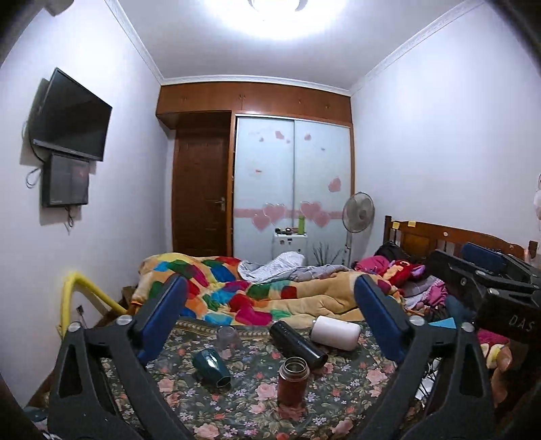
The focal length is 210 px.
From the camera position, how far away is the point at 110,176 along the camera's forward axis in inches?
53.15

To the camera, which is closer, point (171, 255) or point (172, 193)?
point (171, 255)

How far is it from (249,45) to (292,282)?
2145 millimetres

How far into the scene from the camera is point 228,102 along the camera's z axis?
2.219m

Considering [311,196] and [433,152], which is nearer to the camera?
[433,152]

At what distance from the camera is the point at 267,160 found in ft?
7.814

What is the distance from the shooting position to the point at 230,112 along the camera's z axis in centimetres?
227.5

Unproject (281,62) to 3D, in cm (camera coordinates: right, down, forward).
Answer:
(11.7, -174.4, 184.9)

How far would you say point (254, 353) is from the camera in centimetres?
49.0

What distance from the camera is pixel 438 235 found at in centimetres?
112.4

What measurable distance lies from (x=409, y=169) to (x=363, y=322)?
1.426 metres

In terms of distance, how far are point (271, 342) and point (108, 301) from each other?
1346mm

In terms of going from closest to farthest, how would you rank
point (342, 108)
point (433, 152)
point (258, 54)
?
1. point (433, 152)
2. point (258, 54)
3. point (342, 108)

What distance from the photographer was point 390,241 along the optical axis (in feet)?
5.139

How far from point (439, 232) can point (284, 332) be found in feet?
4.309

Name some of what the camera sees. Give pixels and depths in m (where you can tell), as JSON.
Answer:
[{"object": "floral tablecloth", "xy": [341, 403]}, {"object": "teal cup", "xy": [211, 367], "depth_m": 0.367}, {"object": "black flask", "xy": [298, 344], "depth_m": 0.462}, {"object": "headboard", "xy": [440, 240], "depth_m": 1.115}, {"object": "clear glass", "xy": [229, 341]}, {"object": "patchwork quilt", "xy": [236, 290], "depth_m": 1.015}]

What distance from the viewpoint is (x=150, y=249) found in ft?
7.501

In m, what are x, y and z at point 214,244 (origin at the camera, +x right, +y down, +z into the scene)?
(-0.841, 0.385, 2.974)
